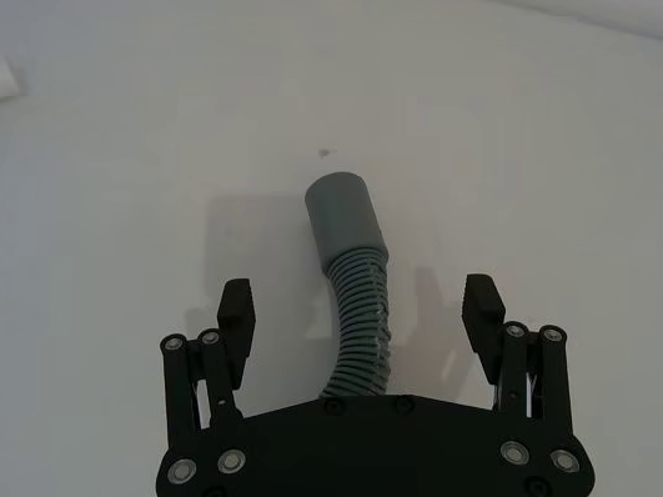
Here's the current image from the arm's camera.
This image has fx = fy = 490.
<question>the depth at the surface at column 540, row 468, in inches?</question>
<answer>3.9 inches</answer>
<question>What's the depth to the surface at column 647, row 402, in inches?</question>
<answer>7.1 inches</answer>
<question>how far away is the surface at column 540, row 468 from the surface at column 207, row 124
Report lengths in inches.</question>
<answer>7.8 inches</answer>
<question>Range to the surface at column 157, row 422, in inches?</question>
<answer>6.8 inches</answer>
